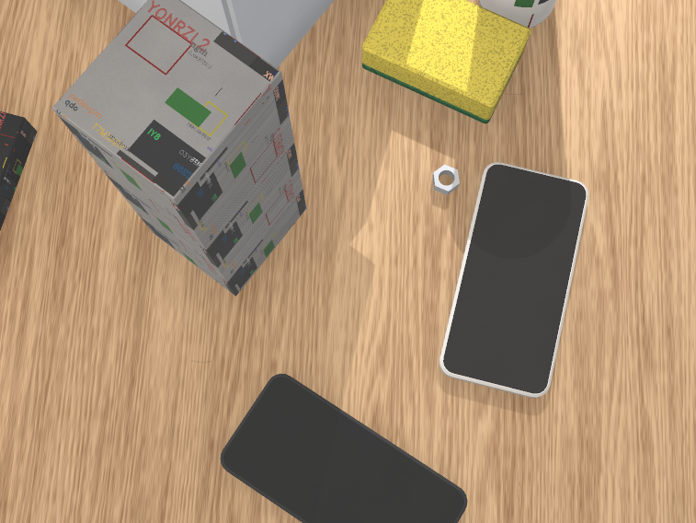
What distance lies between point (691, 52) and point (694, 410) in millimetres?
242

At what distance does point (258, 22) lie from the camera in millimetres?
554

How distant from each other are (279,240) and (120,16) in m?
0.197

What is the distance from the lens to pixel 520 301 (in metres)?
0.580

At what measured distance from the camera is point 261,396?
56.8 centimetres

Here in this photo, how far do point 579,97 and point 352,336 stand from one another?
8.79 inches

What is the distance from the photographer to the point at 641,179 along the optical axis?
0.607 m

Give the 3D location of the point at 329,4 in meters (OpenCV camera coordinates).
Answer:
(-0.013, -0.177, 0.636)

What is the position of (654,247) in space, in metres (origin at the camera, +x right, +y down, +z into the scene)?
(0.198, -0.009, 0.596)

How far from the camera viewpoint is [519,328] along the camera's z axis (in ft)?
1.889

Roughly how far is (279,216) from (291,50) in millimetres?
137

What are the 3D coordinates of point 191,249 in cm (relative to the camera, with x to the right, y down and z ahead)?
(-8.9, -0.7, 52.4)

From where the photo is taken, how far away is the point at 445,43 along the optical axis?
597 millimetres

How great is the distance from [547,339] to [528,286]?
3.5 cm

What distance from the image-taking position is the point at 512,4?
59.8 cm

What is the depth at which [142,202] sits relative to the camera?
1.574ft

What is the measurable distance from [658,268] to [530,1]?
0.624 feet

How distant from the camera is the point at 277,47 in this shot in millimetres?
604
